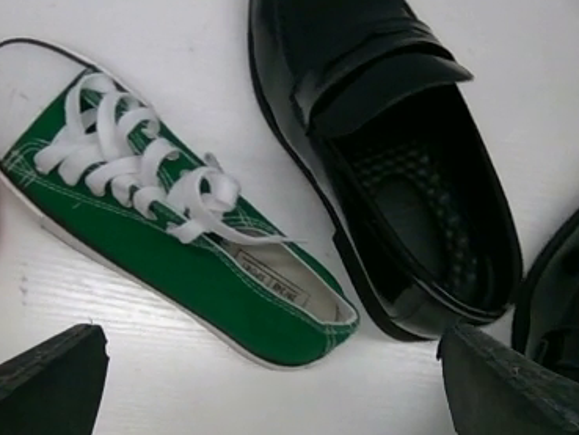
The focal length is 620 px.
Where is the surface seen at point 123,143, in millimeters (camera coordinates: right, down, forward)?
(-85, -37, 319)

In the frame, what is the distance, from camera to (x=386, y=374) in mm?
369

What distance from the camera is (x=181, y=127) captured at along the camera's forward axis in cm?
39.1

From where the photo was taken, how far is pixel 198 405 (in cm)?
35.5

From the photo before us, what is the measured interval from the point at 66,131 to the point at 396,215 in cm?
18.8

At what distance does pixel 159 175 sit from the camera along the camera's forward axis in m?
0.308

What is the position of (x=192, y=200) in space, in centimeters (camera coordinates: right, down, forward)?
(-4.6, -0.8, 29.0)

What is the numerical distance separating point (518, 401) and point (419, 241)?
25.6 cm

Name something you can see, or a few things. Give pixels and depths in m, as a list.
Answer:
- green sneaker [168,220]: 0.312 m
- black pointed loafers [386,148]: 0.367 m

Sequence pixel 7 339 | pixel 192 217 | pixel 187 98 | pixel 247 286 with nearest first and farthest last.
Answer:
pixel 192 217, pixel 247 286, pixel 7 339, pixel 187 98

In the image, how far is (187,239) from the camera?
303mm

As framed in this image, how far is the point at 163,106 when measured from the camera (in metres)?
0.393

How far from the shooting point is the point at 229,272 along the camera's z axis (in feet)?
1.074

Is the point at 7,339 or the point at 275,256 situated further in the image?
the point at 7,339

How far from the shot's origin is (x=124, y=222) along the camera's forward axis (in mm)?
335

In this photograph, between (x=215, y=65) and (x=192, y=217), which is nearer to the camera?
(x=192, y=217)

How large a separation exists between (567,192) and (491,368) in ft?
1.082

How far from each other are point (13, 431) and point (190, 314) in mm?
251
